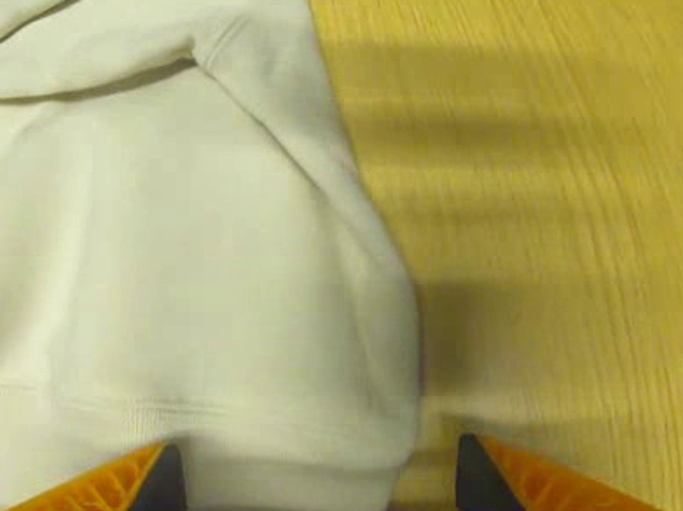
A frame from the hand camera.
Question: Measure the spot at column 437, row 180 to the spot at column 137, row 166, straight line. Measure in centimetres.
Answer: Roughly 10.0cm.

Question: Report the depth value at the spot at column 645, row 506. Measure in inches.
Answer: Roughly 4.0in.

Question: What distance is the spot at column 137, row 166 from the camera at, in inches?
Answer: Roughly 6.7in.

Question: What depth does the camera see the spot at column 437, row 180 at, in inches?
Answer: Roughly 7.2in.

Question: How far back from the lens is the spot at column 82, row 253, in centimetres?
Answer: Roughly 16.2cm.

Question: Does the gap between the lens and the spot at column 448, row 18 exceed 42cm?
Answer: Nope.

